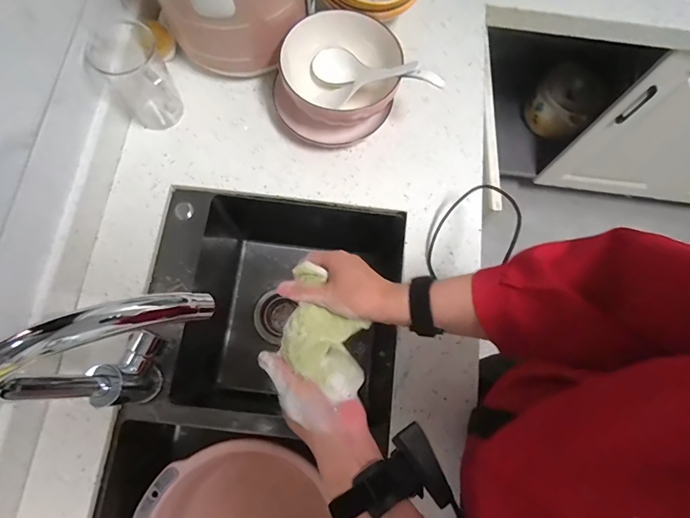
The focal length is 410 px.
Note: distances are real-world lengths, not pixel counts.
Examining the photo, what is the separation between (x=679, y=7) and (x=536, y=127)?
0.643m

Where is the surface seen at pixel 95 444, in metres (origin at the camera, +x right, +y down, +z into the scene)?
(-0.322, 0.240, 0.526)

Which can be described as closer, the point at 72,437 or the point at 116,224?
the point at 72,437

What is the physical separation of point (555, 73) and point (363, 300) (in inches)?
49.81

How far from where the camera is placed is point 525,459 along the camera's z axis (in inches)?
11.39

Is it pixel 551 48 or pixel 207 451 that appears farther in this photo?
pixel 551 48

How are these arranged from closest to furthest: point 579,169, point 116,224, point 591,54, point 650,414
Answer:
1. point 650,414
2. point 116,224
3. point 591,54
4. point 579,169

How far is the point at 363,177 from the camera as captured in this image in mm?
645

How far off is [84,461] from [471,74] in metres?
0.817

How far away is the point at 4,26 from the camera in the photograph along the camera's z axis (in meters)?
0.444

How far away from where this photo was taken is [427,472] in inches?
14.49

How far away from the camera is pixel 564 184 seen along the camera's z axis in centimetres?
138.2

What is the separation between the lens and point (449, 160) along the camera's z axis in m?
0.662

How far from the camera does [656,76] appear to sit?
87.6cm

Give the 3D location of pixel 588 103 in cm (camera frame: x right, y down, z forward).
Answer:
(81.4, -52.1, 136.0)

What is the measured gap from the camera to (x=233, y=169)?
2.086 ft

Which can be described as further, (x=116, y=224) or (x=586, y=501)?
(x=116, y=224)

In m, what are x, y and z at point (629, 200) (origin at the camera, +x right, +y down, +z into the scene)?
(0.995, -0.205, 1.421)

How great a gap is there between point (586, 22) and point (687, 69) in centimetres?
27.5

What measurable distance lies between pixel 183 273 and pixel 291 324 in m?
0.251

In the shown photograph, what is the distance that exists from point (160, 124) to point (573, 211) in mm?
1357

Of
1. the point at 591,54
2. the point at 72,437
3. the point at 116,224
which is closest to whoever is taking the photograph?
the point at 72,437

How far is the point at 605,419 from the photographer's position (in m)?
0.260
